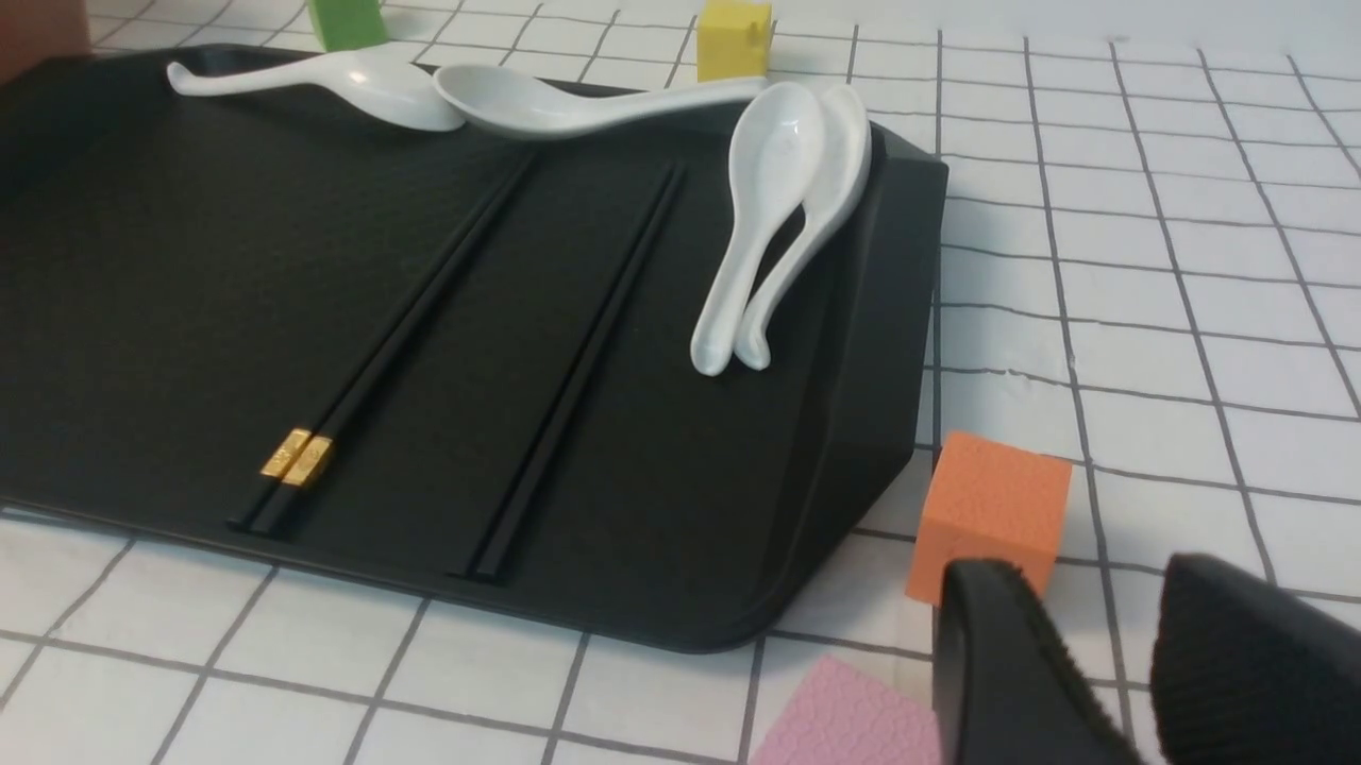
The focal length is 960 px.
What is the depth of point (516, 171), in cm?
43.8
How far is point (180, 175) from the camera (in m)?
0.448
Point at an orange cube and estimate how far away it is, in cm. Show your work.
Location: (994, 510)
Opposite edges: (922, 513), (1059, 543)
Size in pixels = sqrt((1059 - 922)**2 + (543 - 513)**2) = 140 px
True size ~ 3.1 cm
Depth = focal length * true size / size in pixels = 960 * 3.1 / 140 = 21.3 cm
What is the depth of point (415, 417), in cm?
32.9
